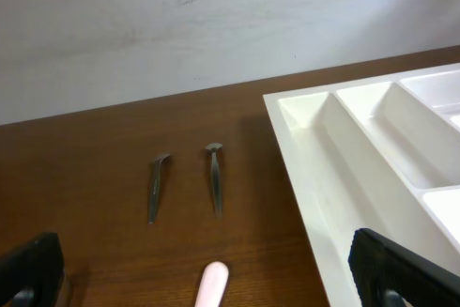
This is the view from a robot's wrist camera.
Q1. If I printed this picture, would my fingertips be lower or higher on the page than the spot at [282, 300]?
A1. higher

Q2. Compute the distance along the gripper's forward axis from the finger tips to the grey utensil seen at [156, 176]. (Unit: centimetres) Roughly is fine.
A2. 27cm

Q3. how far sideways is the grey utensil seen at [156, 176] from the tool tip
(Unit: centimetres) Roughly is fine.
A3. left 7cm

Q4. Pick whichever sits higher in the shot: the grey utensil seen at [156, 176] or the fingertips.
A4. the grey utensil seen at [156, 176]

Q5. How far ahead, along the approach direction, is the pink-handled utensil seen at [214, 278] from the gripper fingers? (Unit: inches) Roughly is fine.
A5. 4in

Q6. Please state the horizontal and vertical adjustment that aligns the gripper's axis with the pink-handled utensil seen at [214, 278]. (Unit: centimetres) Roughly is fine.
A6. right 1cm, down 15cm

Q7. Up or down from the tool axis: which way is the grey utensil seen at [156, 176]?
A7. down

